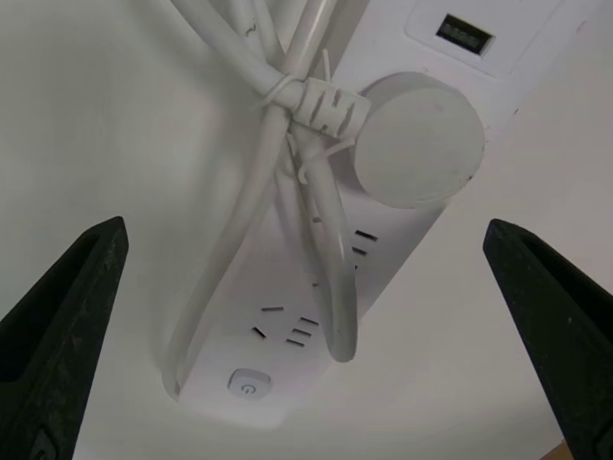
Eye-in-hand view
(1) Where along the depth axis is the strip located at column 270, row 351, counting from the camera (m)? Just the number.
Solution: 0.184
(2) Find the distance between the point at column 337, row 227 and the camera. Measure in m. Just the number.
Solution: 0.131
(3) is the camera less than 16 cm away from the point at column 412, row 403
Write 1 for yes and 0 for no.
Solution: 0
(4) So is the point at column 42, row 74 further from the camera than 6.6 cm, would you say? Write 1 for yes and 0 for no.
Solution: 1
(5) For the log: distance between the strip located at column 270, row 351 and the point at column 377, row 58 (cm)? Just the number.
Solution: 11.2
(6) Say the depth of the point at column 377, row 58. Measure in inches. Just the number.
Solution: 4.8
